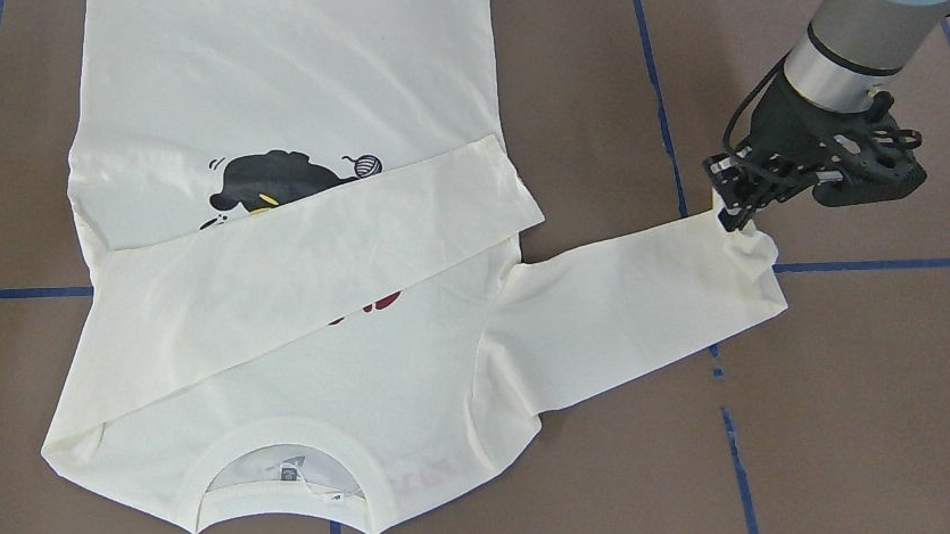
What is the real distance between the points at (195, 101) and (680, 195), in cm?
56.9
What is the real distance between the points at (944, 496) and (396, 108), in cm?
68.3
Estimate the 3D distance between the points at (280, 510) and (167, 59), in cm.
51.9
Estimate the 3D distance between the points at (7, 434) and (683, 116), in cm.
81.0
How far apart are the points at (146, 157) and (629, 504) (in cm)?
61.5
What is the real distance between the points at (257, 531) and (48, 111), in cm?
51.4
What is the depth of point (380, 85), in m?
0.933
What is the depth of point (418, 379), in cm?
79.3
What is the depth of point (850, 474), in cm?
77.7
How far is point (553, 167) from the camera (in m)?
0.911
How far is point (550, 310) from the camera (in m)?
0.826
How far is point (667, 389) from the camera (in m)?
0.807
